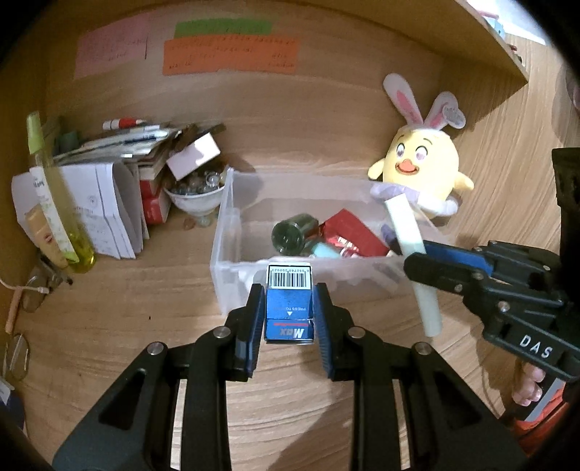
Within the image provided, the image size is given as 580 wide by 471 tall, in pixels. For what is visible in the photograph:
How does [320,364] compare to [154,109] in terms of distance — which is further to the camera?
[154,109]

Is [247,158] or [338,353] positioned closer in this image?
[338,353]

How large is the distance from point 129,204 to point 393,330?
338 millimetres

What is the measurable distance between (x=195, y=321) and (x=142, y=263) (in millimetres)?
115

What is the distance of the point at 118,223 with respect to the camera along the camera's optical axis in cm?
19.9

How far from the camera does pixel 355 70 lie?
0.297 meters

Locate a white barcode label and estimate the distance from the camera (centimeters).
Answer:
(289, 278), 12.9 centimeters

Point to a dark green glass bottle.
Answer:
[290,237]

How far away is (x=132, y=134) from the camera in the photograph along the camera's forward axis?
20.6 cm

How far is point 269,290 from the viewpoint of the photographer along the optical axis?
0.124 meters

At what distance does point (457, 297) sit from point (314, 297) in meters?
0.273

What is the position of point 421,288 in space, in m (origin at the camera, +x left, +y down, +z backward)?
(-0.088, 0.037, -0.127)

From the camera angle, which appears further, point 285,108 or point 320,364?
point 285,108

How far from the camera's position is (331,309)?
94 millimetres

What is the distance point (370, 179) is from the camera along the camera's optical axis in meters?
0.451

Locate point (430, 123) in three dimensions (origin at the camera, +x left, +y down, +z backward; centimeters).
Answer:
(-26.1, -20.5, -31.4)

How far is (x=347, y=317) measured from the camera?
0.089 m

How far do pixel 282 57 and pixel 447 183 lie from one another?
0.337m

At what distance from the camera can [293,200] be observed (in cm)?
31.6

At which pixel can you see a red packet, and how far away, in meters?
(353,236), 0.286 meters
